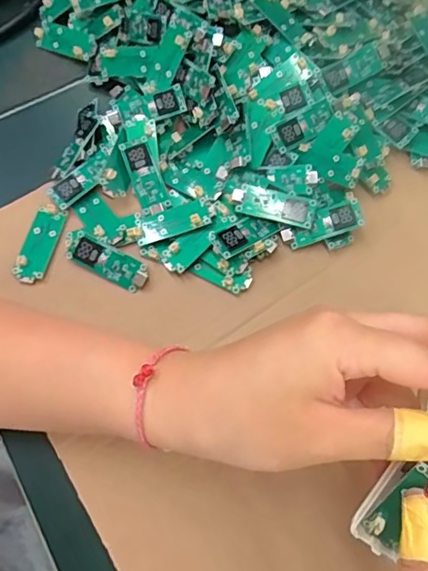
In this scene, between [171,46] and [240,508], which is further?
[171,46]

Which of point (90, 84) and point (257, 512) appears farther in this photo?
point (90, 84)

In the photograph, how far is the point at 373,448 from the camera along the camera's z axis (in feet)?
0.574

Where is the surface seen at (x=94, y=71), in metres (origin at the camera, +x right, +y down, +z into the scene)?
(-0.081, -0.151, 0.355)

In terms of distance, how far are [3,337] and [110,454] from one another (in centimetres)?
8.8

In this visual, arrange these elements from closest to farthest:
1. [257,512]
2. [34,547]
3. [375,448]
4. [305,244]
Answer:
[375,448]
[257,512]
[305,244]
[34,547]

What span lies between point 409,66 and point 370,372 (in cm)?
24.8

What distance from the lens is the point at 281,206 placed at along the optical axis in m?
0.300

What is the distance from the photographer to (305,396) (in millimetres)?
177

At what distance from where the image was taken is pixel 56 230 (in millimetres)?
324

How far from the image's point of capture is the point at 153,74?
342mm

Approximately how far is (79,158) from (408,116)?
0.721ft

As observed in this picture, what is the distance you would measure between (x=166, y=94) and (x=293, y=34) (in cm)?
9.8

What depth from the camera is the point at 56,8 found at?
376mm

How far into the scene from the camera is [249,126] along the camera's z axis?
313 millimetres

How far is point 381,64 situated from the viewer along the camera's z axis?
1.047ft

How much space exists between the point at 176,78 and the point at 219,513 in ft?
0.874

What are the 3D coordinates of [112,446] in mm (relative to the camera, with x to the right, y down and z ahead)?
(-53, 87, 278)

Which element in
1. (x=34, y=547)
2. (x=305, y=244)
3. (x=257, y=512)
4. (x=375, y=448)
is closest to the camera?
(x=375, y=448)

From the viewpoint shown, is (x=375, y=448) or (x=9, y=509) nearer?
(x=375, y=448)

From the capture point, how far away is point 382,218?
1.009ft

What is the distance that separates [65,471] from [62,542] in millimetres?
35

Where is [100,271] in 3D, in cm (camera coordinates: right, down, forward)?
(-6.7, -0.9, 30.9)
